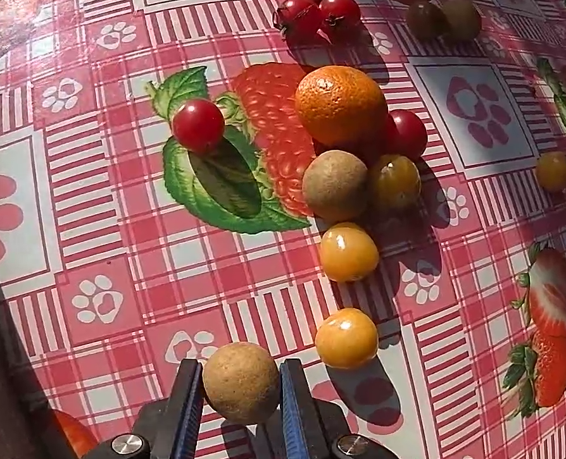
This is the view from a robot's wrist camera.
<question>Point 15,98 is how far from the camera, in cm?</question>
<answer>Somewhere near 14.2 centimetres.</answer>
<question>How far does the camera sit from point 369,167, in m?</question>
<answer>Depth: 0.149 metres.</answer>
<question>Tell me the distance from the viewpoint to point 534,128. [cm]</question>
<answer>Maybe 20.1 centimetres.</answer>
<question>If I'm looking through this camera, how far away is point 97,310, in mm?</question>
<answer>129 millimetres from the camera.</answer>
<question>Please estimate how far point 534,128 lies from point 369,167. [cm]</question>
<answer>It comes to 14.0 centimetres.</answer>
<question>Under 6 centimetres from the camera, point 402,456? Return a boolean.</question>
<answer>false</answer>
